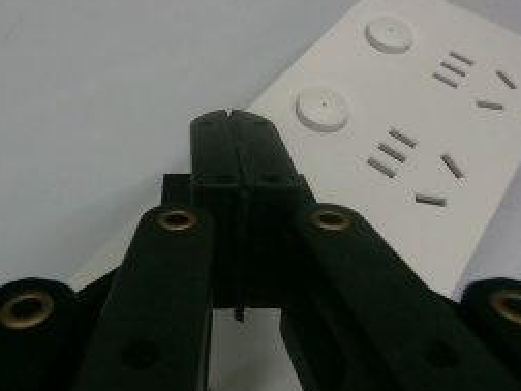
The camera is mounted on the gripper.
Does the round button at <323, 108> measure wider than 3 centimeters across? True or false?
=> false
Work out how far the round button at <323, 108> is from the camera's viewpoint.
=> Depth: 0.127 meters.
